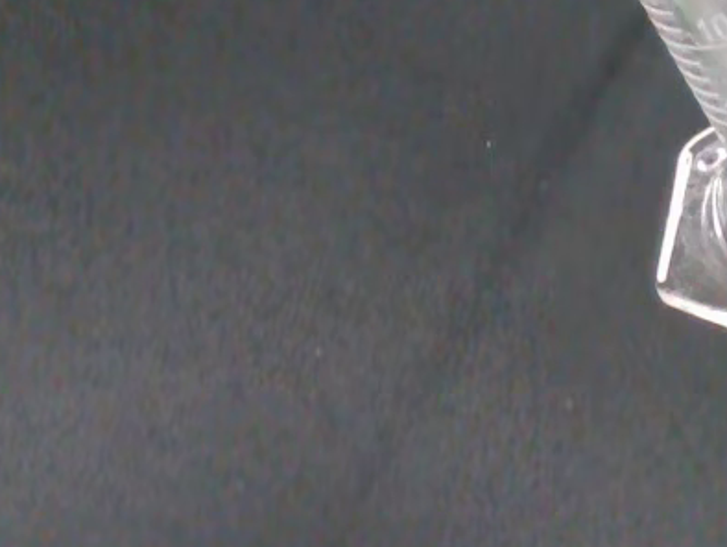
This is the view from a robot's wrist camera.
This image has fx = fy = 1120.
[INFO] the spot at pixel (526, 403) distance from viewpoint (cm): 31.0
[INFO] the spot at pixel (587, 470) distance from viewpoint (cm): 31.9
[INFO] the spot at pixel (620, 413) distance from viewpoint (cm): 31.6
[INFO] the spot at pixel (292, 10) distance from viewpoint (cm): 26.7
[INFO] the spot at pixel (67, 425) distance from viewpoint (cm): 29.1
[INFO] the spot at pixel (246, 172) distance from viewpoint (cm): 27.8
